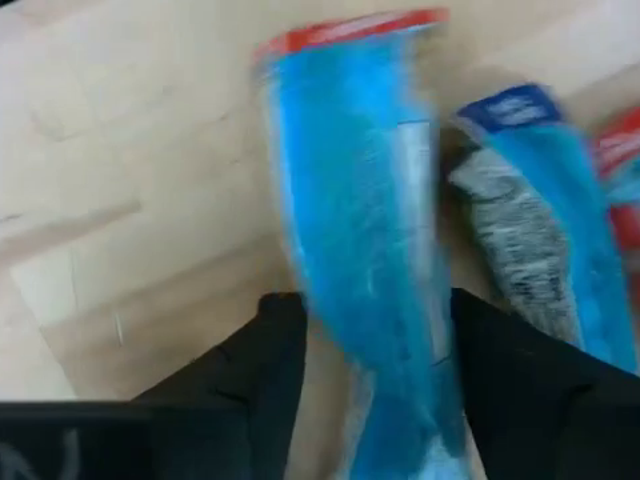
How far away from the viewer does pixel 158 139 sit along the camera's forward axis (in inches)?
3.92

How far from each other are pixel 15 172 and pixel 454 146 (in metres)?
0.100

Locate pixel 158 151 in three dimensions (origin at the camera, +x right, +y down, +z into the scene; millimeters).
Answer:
(-36, -20, 100)

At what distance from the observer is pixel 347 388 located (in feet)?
0.354

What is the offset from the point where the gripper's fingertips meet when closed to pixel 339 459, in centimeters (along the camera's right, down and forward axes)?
(-1.1, 3.8, 0.0)

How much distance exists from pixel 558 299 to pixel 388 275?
34mm

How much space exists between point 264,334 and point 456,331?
42 mm

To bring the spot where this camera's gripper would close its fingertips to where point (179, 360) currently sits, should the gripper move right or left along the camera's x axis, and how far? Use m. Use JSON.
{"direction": "left", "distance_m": 0.049}

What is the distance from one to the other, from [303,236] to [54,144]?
60 millimetres

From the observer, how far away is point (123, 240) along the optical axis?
0.332ft

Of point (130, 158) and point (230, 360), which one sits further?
point (130, 158)

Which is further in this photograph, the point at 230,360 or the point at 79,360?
the point at 79,360

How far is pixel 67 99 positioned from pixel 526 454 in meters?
0.114

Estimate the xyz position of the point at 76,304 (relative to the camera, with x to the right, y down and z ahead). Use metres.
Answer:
(-0.056, 0.015, 0.102)

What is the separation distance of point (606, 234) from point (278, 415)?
2.88 inches

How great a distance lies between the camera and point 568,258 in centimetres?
8.1

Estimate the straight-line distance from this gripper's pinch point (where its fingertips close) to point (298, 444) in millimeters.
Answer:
40

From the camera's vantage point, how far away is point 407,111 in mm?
85

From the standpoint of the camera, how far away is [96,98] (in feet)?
0.321

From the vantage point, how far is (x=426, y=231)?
3.43 inches

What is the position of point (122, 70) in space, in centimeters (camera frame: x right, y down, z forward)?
(-4.4, -3.8, 9.8)

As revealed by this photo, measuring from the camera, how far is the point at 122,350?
0.104 m

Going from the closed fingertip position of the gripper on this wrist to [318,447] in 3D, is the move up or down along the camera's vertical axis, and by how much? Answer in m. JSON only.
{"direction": "down", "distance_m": 0.034}

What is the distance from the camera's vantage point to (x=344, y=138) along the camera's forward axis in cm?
8.4
